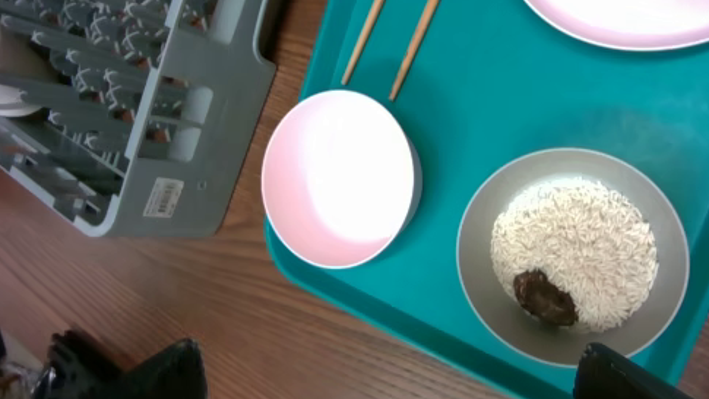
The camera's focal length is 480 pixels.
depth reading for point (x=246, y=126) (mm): 407
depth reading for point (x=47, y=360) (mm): 516
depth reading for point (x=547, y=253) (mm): 283
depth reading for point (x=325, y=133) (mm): 353
